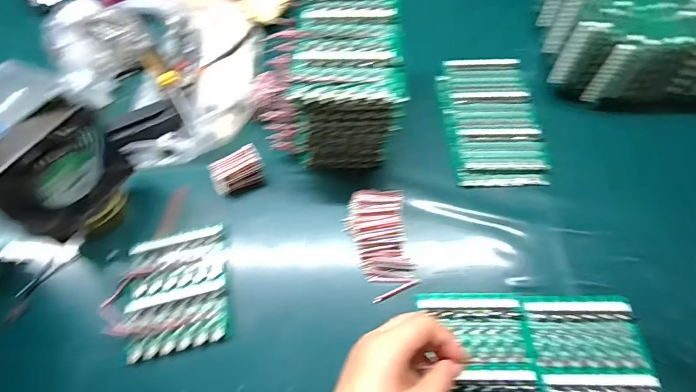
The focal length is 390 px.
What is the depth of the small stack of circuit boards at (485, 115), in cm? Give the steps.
Opposite edges: (477, 59), (507, 187)
Real size ≈ 17.8 cm
Apparent size = √((507 - 477)² + (187 - 59)²) = 131 px
Depth = focal length · real size / apparent size = 390 · 17.8 / 131 = 53.0 cm
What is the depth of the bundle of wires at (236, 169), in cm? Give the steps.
Opposite edges: (211, 181), (263, 162)
Real size ≈ 7.0 cm
Apparent size = √((263 - 211)² + (181 - 162)²) = 55 px
Depth = focal length · real size / apparent size = 390 · 7.0 / 55 = 49.6 cm
